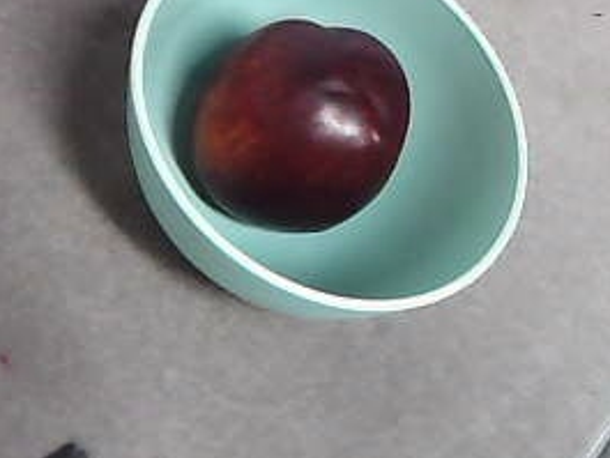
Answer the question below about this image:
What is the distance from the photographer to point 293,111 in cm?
28.6

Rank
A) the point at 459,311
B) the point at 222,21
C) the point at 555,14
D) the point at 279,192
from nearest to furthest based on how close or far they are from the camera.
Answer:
1. the point at 279,192
2. the point at 222,21
3. the point at 459,311
4. the point at 555,14

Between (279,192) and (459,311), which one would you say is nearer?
(279,192)

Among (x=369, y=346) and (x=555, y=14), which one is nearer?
(x=369, y=346)

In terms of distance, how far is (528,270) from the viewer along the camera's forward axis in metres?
0.365

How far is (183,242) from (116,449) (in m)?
0.059

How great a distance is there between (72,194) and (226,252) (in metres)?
0.067

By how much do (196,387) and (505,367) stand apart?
107 mm

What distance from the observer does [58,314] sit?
0.967 feet

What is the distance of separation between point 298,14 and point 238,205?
0.070 metres

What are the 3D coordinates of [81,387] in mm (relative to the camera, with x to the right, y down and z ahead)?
(-61, 43, 289)

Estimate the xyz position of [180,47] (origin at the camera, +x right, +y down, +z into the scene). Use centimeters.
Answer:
(-3.7, -5.4, 31.1)

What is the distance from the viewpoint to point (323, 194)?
0.299 metres

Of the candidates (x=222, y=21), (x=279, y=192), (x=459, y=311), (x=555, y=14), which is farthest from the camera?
(x=555, y=14)

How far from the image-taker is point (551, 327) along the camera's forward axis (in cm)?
35.9

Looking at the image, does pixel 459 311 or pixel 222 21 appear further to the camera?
pixel 459 311

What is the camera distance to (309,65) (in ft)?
0.952

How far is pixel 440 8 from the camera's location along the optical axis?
32.5cm

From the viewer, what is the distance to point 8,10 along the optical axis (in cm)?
32.5

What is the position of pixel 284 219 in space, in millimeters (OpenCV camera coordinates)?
(-6, -3, 309)

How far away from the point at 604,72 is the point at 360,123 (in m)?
0.169

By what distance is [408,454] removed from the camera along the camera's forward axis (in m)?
0.319

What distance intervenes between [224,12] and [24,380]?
0.403 ft
